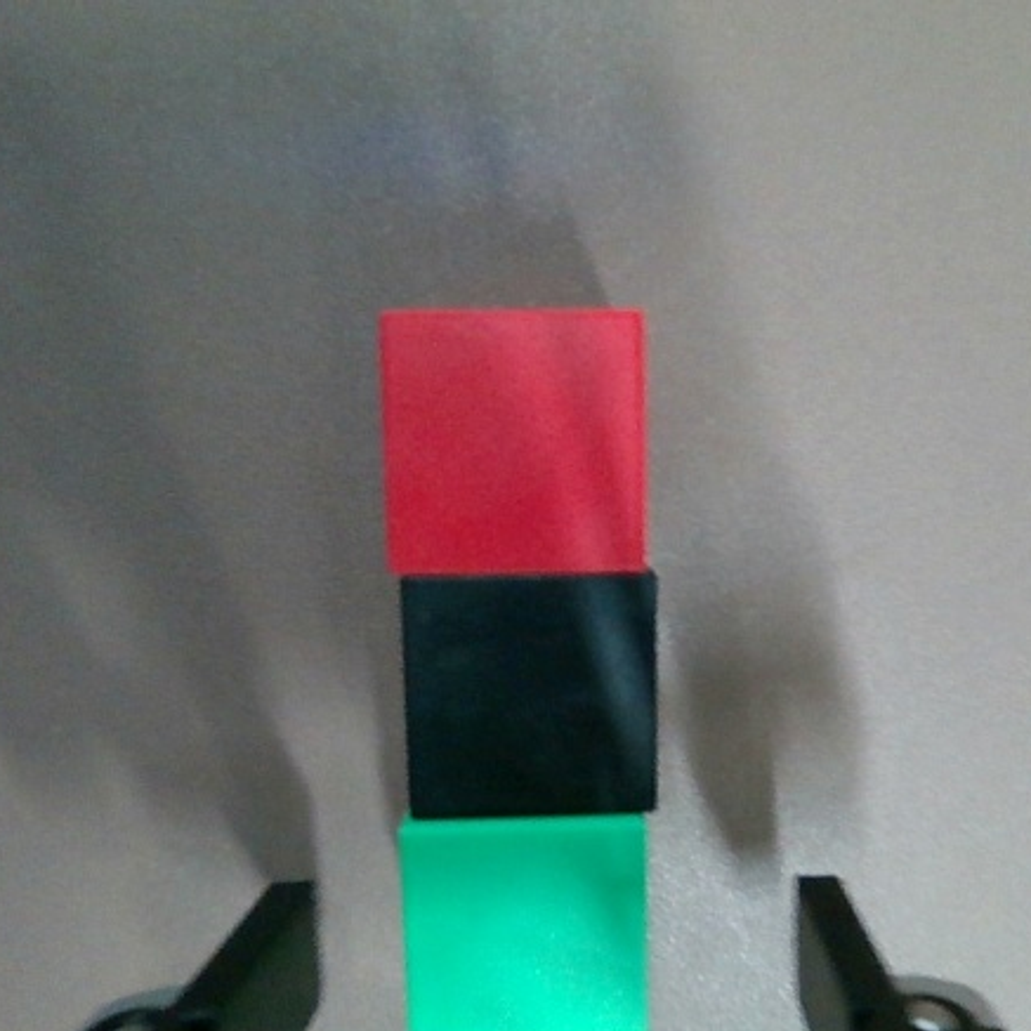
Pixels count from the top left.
Toward the red cube at x=515, y=440, the black cube at x=529, y=697 must move in the image in this vertical direction: up.
Vertical direction of the green cube at x=529, y=937 from the red cube at x=515, y=440 in the frame: down
